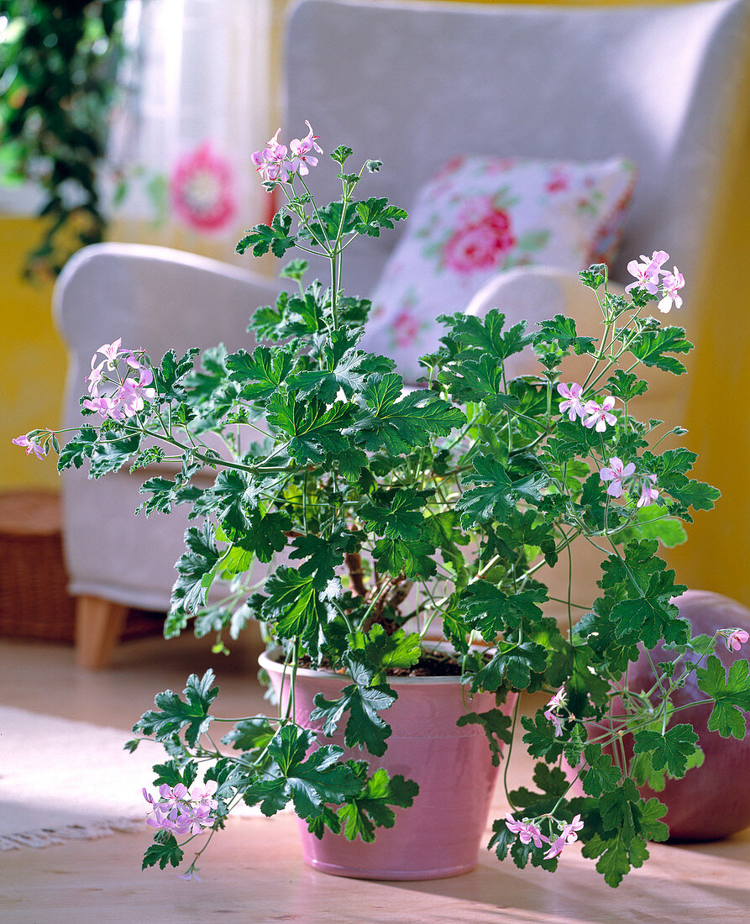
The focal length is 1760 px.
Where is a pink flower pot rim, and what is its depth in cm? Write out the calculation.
Location: (322, 672)
Endpoints: (258, 663), (461, 679)
Apparent span = √((461 - 258)² + (679 - 663)²) = 204 px
Actual span ≈ 18.4 cm
Depth = focal length × actual span / apparent span = 1760 × 18.4 / 204 = 158.7 cm
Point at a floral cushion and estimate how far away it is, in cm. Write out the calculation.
Location: (490, 240)
Endpoints: (363, 342), (627, 160)
Apparent span = √((627 - 363)² + (342 - 160)²) = 321 px
Actual span ≈ 43.7 cm
Depth = focal length × actual span / apparent span = 1760 × 43.7 / 321 = 239.6 cm
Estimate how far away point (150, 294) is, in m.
2.339
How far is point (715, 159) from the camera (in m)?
2.476
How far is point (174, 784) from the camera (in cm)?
148.2
